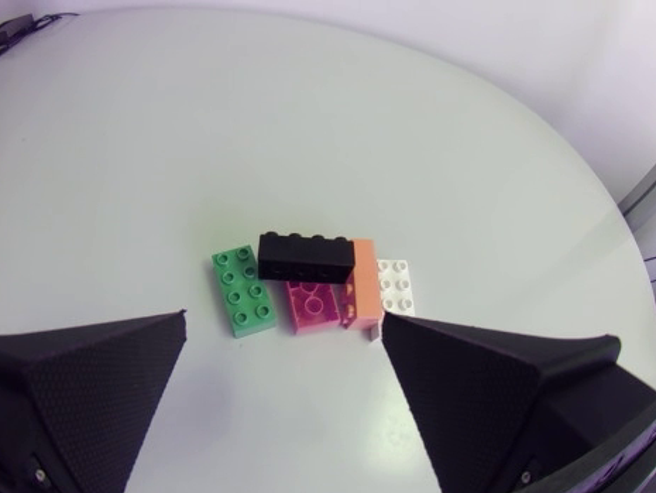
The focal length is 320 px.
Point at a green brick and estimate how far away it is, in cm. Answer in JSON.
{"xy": [246, 295], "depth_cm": 22.5}
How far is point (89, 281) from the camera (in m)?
0.237
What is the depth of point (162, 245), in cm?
26.2
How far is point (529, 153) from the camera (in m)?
0.389
